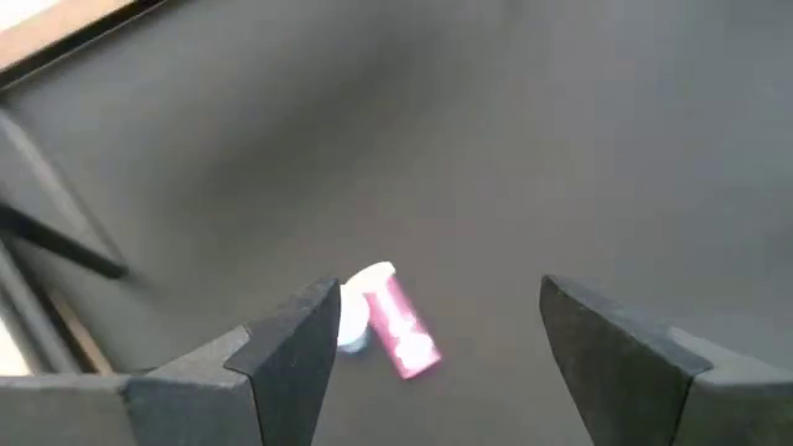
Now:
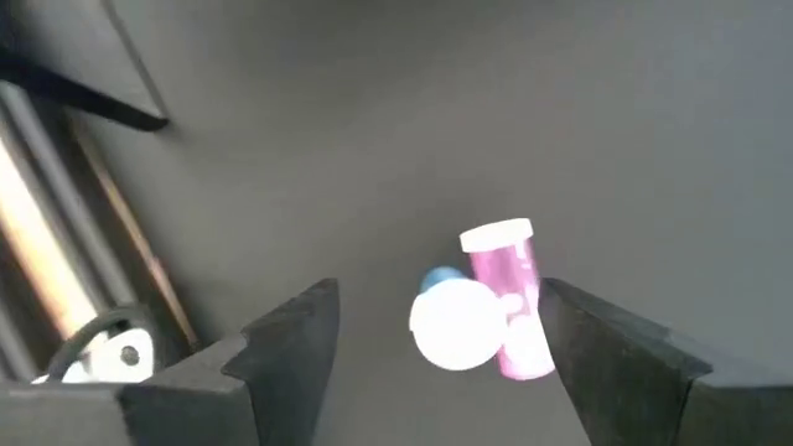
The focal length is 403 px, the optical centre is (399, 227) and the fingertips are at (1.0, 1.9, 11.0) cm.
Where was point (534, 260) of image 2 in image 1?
[403, 292]
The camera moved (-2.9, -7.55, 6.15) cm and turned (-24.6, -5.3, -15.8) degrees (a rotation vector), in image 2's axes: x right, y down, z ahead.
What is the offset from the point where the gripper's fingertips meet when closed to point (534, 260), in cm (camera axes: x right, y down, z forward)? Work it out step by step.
In image 1: (403, 292)
Lens distortion: small
With the camera's turn undone = (403, 292) rotated by (24.6, 5.3, 15.8) degrees = (447, 122)
Disparity in y = 122 - 260 = -138 px
Pixels from centre = 122 - 227 = -105 px
Depth = (focal length * move down - pixels from centre * move ahead) / disparity = (403 * (-7.55) - (-105) * 6.15) / (-138) = (-3042.65 - (-645.75)) / (-138) = -2396.9 / (-138) = 17.4 cm
Right of the camera = (x - centre x) * depth / focal length = (534 - 399) * 17.4 / 403 = 5.8 cm
Down from the camera = (y - centre y) * depth / focal length = (260 - 227) * 17.4 / 403 = 1.4 cm
Offset = (right, down, depth) - fingertips = (5.8, 1.4, 17.4) - (1.0, 1.9, 11.0) = (4.8, -0.5, 6.4) cm
Would the fingertips close on that exact spot? no
